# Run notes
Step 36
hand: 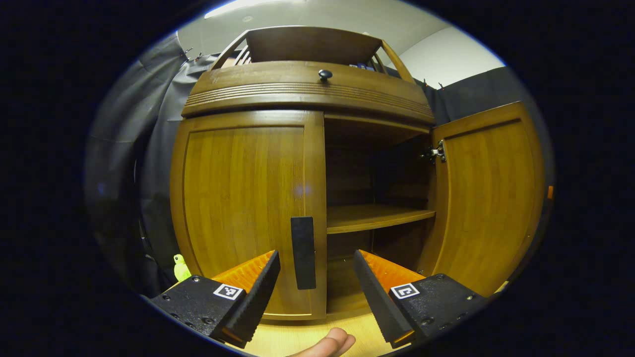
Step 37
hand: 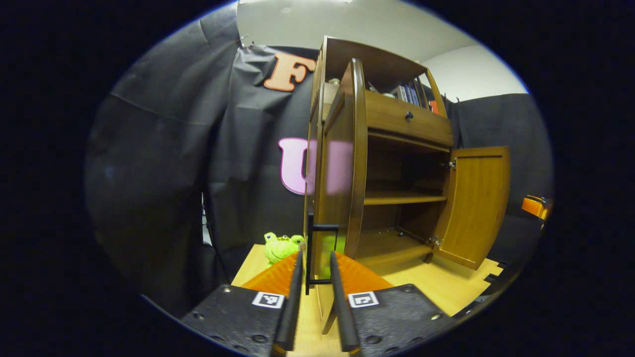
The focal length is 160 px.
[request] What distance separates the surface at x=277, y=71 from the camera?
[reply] about 0.63 m
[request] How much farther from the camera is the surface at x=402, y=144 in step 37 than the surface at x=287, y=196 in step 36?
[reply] 0.25 m
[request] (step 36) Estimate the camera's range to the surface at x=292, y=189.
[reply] about 0.21 m
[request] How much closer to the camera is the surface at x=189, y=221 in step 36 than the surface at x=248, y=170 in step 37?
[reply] 0.43 m
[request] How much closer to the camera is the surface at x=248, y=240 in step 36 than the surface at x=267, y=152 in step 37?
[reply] 0.48 m
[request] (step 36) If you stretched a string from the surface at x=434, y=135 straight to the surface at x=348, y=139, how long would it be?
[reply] about 0.22 m
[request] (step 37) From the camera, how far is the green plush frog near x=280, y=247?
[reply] about 0.46 m
